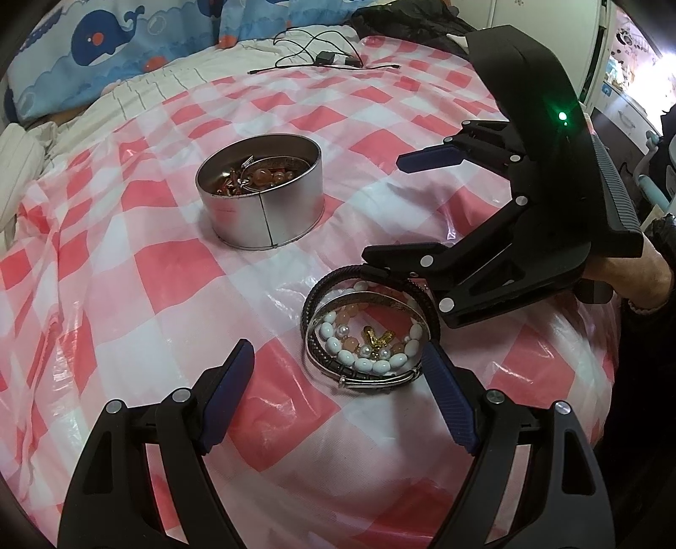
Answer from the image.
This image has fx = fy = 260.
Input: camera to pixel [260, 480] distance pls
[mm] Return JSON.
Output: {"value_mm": 93}
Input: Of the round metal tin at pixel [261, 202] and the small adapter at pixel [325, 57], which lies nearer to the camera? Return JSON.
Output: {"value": "round metal tin"}
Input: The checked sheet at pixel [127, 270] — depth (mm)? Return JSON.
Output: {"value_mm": 140}
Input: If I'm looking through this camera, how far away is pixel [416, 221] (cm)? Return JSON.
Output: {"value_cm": 19.9}
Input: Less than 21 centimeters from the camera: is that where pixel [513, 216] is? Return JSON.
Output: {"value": true}
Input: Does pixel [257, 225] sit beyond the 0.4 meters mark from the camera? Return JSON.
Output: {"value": false}
